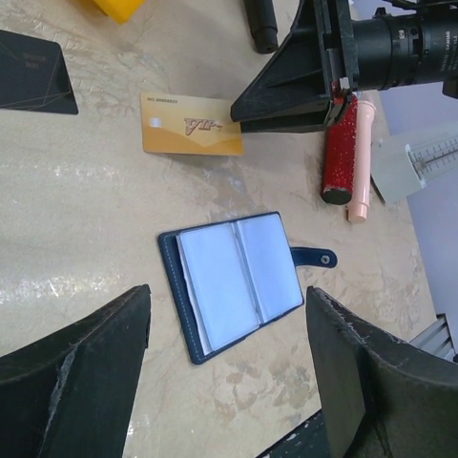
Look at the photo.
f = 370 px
To get to the spot where the tan-gold card at (180, 124) is, the wallet at (232, 274) should go, by the camera's axes, 2 inches to the left, 5 inches up and 0 inches forward.
To align with the gripper, the card holder at (303, 257) must be shifted in the image frame to the left.
the on-screen vertical direction for getting the tan-gold card to the card holder at (303, 257) is down
